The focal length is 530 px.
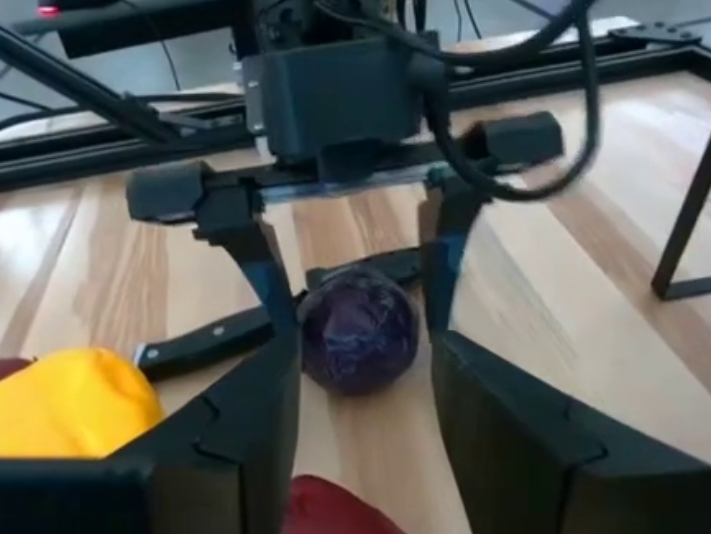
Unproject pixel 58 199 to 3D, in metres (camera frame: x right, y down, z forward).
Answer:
(-0.258, -0.059, 0.444)

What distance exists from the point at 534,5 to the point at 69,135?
3426 mm

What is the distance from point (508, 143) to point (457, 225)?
39mm

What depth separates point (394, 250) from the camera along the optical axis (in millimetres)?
356

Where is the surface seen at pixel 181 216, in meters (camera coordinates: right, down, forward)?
(-0.071, -0.021, 0.214)

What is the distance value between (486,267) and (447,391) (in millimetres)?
249

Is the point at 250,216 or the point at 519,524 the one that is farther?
the point at 250,216

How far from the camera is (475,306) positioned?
311 mm

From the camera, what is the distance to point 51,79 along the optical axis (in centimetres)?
41.8

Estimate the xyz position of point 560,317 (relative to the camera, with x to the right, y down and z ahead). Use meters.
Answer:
(0.111, 0.028, 0.300)

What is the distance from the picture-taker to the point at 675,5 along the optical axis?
3048 millimetres

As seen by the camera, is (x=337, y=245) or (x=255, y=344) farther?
(x=337, y=245)

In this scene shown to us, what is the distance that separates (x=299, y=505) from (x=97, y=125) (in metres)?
0.457

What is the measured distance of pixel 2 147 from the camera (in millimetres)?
493

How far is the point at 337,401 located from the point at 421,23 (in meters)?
1.174

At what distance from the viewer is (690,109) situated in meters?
0.470

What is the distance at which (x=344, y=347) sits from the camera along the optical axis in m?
0.234

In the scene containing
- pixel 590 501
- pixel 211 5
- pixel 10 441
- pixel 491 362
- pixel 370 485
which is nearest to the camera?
pixel 590 501

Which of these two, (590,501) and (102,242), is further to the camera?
(102,242)

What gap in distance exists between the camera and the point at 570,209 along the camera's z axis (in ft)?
1.230

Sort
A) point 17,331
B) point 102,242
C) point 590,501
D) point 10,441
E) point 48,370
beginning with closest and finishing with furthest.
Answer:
1. point 590,501
2. point 10,441
3. point 48,370
4. point 17,331
5. point 102,242

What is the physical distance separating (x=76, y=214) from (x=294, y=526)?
1.158 ft

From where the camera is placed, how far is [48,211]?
0.431 meters
